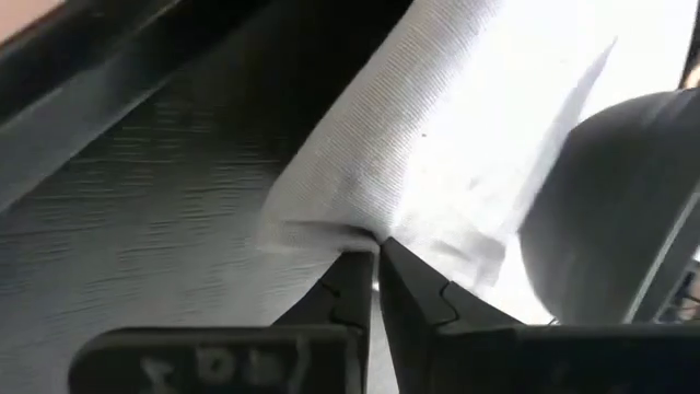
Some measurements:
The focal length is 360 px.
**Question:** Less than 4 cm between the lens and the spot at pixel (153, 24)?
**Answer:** no

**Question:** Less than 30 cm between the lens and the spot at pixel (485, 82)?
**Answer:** yes

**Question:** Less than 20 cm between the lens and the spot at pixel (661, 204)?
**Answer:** yes

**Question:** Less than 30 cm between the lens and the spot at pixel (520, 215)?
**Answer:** yes

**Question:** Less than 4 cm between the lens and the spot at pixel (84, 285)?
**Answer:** no

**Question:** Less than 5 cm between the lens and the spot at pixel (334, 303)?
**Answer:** no

